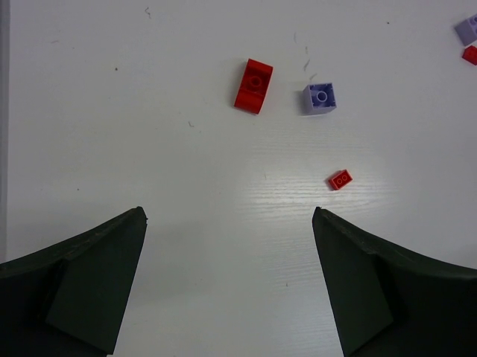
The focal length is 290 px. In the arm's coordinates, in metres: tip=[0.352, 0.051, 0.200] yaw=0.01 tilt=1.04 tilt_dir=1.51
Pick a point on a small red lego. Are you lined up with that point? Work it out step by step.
Small red lego: pixel (256, 81)
Where the gripper would land if it went straight down: (215, 221)
Offset right in the picture ≈ 0.047 m
Offset up in the picture ≈ 0.164 m
Picture right, in the arm's axes = (cos(yaw), sin(yaw)) = (cos(0.01), sin(0.01)) = (1.000, 0.010)
Picture up, in the arm's axes = (-sin(yaw), cos(yaw)) = (-0.010, 1.000)
Move = offset right × picture right + offset up × picture up = 0.047 × (1.000, 0.010) + 0.164 × (-0.010, 1.000) = (0.045, 0.164) m
Goal = tip + move = (0.352, 0.051) + (0.045, 0.164) = (0.397, 0.215) m
Length of the move = √(0.045² + 0.164²) = 0.170 m
Lined up (within 0.02 m)? 0.170 ≥ 0.02, so no
